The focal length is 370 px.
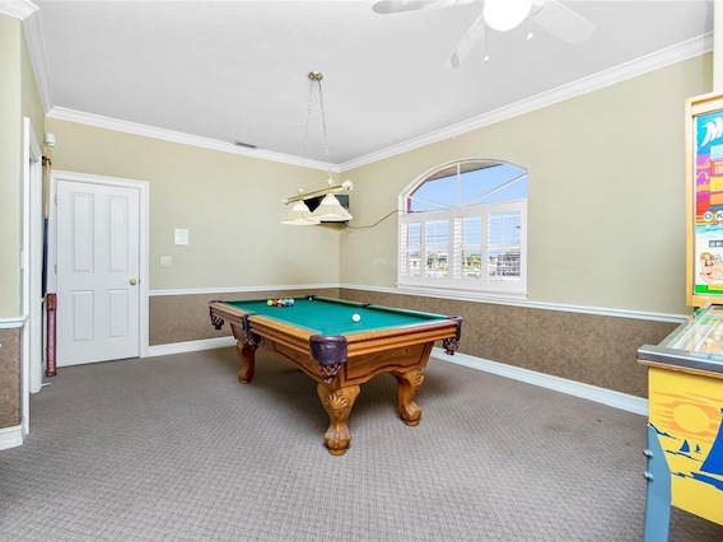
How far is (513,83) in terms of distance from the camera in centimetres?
323

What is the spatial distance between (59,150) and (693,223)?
5.53 m

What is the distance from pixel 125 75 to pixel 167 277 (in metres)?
2.30

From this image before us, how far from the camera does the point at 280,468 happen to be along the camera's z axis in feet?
6.98

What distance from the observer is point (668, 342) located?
3.89 feet

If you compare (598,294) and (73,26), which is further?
(598,294)

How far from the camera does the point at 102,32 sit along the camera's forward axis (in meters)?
2.61

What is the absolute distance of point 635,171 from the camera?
290 cm

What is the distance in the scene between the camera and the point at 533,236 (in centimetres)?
359

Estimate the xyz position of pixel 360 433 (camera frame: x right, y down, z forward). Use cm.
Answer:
(0, 113, 255)

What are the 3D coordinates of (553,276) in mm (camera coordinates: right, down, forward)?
(1828, 54, 3447)

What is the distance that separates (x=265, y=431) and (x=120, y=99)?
3473 mm

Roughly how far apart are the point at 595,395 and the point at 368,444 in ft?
6.84

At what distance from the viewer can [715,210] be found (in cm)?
193

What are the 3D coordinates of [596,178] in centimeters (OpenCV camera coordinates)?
(204, -80, 314)

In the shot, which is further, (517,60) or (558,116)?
(558,116)

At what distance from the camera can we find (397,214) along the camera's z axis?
5087mm

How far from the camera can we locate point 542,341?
349 centimetres

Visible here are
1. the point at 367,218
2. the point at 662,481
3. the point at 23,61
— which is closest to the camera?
the point at 662,481

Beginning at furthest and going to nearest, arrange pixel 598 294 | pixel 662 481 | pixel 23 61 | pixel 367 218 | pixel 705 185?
pixel 367 218 → pixel 598 294 → pixel 23 61 → pixel 705 185 → pixel 662 481

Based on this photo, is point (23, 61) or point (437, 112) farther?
point (437, 112)

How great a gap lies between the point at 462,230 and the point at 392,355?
2330 mm

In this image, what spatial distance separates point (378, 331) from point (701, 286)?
1825 mm
